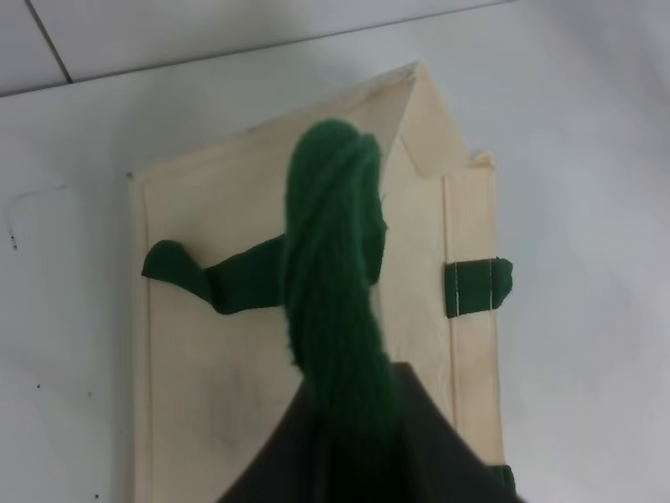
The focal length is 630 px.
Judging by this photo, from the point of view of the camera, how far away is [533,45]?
53.1cm

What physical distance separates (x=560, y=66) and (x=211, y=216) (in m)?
0.315

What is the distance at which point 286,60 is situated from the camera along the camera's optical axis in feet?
1.629

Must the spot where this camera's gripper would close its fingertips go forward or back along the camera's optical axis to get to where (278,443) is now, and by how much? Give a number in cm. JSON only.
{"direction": "back", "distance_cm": 3.2}

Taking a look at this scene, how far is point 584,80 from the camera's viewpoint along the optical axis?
532 mm

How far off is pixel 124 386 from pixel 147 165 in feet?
0.514

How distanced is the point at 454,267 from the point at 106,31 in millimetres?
291

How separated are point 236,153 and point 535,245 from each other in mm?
240

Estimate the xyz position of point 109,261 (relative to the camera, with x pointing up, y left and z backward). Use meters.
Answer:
(-0.004, 0.161, -0.445)

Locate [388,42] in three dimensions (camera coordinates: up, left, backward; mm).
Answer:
(171, -39, -512)

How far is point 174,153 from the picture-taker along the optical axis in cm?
46.7

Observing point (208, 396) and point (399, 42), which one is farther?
point (399, 42)

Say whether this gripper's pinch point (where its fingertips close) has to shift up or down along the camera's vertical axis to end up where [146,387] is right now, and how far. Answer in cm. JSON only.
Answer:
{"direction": "down", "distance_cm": 5.8}

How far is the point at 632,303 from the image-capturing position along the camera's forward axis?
0.501 metres

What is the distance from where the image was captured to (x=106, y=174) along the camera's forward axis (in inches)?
17.99

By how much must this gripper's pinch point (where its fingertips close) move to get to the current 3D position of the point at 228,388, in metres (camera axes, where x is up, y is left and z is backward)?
(-0.055, 0.075, -0.283)

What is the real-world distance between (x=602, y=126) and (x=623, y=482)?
278mm

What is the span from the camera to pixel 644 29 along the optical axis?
55.0 centimetres

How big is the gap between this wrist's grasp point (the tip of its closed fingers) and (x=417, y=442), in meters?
0.034

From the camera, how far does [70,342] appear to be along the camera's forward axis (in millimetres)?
429

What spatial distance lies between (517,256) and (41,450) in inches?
14.24

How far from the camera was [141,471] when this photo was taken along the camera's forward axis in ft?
1.367

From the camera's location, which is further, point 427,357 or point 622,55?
point 622,55

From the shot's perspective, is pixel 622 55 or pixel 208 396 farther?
pixel 622 55

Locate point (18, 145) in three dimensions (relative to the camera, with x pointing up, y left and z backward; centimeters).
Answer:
(7.8, 22.8, -45.3)
